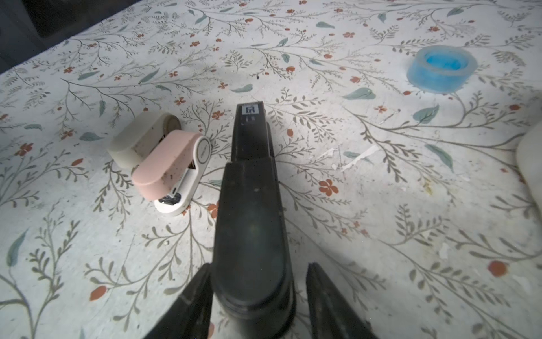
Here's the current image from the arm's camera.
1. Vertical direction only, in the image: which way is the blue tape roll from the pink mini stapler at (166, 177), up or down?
up
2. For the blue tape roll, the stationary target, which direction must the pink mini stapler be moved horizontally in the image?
right
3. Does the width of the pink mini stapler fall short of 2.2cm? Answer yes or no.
No
